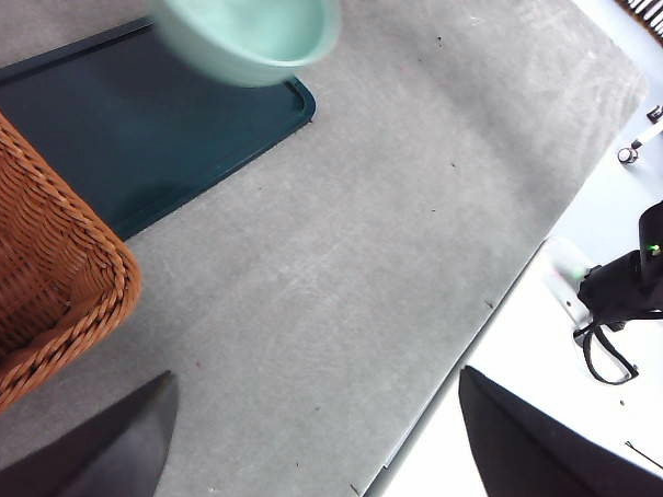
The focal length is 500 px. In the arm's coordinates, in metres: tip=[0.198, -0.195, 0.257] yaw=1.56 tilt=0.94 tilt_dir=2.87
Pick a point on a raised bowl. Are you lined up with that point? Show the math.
Raised bowl: pixel (252, 37)
Where the gripper would land if lowered straight down: (202, 491)
Gap right in the image ≈ -0.009 m (as if seen from straight overhead; perspective puts the point's pixel right of the landing spot)
Gap up in the image ≈ 0.314 m
Image right, in the arm's axes = (cos(yaw), sin(yaw)) = (cos(1.56), sin(1.56)) = (0.011, 1.000)
Image up, in the arm's axes = (-sin(yaw), cos(yaw)) = (-1.000, 0.011)
Move = gap right × image right + gap up × image up = -0.009 × (0.011, 1.000) + 0.314 × (-1.000, 0.011) = (-0.314, -0.006) m
New position = tip + move = (0.198, -0.195) + (-0.314, -0.006) = (-0.116, -0.201) m
Distance to move = √((-0.314)² + (-0.006)²) = 0.314 m
Lined up (within 0.02 m)? 0.314 ≥ 0.02, so no
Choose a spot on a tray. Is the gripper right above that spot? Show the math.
Tray: pixel (127, 133)
Where the gripper would land if lowered straight down: (202, 491)
Gap right in the image ≈ -0.092 m
Gap up in the image ≈ 0.257 m
Image right, in the arm's axes = (cos(yaw), sin(yaw)) = (cos(1.56), sin(1.56)) = (0.011, 1.000)
Image up, in the arm's axes = (-sin(yaw), cos(yaw)) = (-1.000, 0.011)
Move = gap right × image right + gap up × image up = -0.092 × (0.011, 1.000) + 0.257 × (-1.000, 0.011) = (-0.258, -0.089) m
New position = tip + move = (0.198, -0.195) + (-0.258, -0.089) = (-0.060, -0.284) m
Distance to move = √((-0.258)² + (-0.089)²) = 0.273 m
Lined up (within 0.02 m)? 0.273 ≥ 0.02, so no
